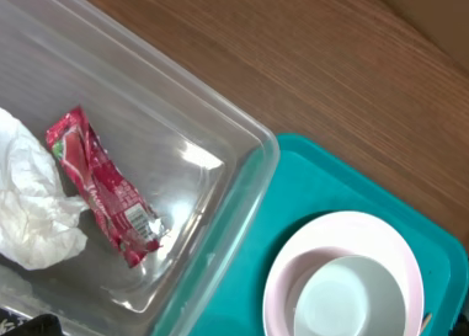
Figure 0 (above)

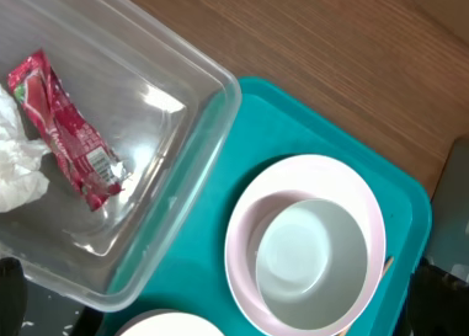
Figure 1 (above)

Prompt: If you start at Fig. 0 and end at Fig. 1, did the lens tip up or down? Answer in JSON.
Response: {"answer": "down"}

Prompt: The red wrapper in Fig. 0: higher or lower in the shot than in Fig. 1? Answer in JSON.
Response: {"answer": "lower"}

